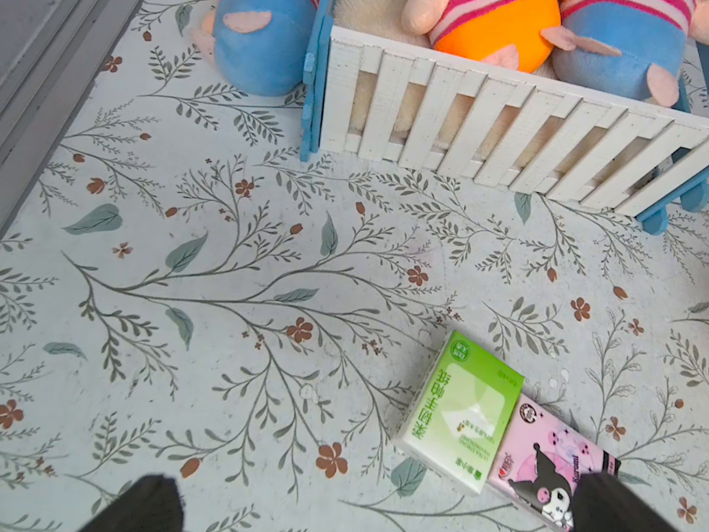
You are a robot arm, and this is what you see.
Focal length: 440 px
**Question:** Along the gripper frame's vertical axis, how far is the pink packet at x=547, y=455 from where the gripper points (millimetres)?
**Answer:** The gripper should go 131mm down.

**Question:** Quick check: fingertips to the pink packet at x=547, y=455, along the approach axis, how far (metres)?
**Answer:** Still 0.117m.

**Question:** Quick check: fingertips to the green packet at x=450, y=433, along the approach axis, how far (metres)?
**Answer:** Still 0.118m.

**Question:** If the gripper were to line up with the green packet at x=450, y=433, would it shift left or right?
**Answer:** Right, that's it.

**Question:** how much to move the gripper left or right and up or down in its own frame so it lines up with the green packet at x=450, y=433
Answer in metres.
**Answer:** Move 0.036m right and 0.115m down.

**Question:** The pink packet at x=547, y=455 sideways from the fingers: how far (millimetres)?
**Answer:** 93mm right.

